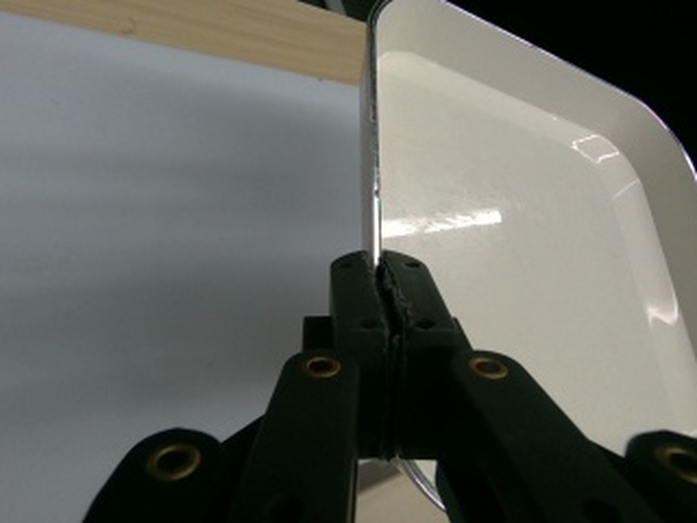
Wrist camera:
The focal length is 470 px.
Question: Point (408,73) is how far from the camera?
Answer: About 20.2 centimeters from the camera.

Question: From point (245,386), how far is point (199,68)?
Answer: Best guess: 16.7 centimeters.

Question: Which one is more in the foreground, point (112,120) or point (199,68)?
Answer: The closer one is point (112,120).

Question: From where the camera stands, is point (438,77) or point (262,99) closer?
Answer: The closer one is point (438,77).

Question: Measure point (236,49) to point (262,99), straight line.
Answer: 5.7 centimeters

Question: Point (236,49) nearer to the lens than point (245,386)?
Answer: no

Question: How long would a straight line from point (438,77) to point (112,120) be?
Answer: Around 14.7 centimeters.

